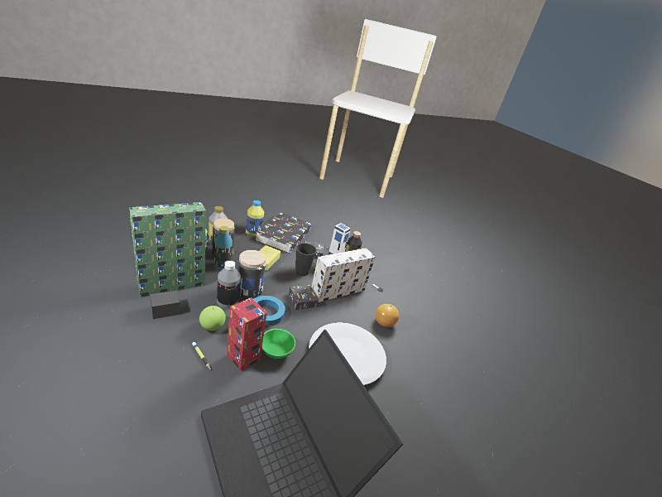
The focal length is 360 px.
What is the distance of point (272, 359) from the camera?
3.393 ft

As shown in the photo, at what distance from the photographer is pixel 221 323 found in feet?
3.464

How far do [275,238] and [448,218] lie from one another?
1098 millimetres

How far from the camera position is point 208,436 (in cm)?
81.2

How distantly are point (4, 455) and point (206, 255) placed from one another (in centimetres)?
74.5

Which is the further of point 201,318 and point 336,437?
point 201,318

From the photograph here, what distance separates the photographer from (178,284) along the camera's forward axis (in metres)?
1.171

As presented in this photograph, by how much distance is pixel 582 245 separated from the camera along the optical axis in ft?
7.068

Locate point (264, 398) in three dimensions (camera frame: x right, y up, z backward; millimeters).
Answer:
(-167, -375, -915)

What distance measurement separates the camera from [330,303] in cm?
128.0

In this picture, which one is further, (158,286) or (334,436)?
(158,286)

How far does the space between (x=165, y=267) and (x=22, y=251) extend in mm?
514

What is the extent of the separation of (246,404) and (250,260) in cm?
43.4

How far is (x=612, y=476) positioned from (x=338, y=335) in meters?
0.797

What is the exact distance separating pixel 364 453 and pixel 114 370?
2.102 ft

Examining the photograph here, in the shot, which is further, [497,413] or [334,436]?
[497,413]

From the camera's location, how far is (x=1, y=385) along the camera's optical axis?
32.48 inches

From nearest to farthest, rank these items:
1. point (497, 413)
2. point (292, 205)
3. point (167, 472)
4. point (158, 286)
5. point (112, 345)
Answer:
point (167, 472)
point (112, 345)
point (497, 413)
point (158, 286)
point (292, 205)

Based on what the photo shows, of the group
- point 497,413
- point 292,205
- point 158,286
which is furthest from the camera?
point 292,205

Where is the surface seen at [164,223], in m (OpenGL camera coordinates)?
(-0.472, 0.071, -1.030)

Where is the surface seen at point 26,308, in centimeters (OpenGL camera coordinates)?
(-84.6, -16.6, -101.0)

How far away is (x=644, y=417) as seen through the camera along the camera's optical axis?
3.701ft

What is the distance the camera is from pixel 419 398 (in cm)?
102.1
